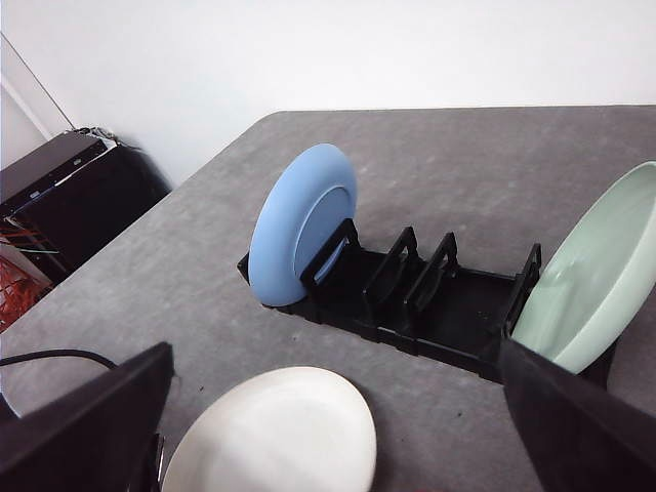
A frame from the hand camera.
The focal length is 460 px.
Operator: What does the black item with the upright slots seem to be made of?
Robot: It seems to be made of black plastic or coated metal.
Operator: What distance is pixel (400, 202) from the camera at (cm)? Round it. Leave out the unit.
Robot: 69
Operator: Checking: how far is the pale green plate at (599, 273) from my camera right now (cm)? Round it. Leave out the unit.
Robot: 41
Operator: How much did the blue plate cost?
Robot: Can't tell from the photo.
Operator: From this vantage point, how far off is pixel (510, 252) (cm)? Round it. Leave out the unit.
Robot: 54
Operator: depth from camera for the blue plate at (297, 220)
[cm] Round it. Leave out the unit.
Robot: 47
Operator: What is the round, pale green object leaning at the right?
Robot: It is a plate standing in a rack.
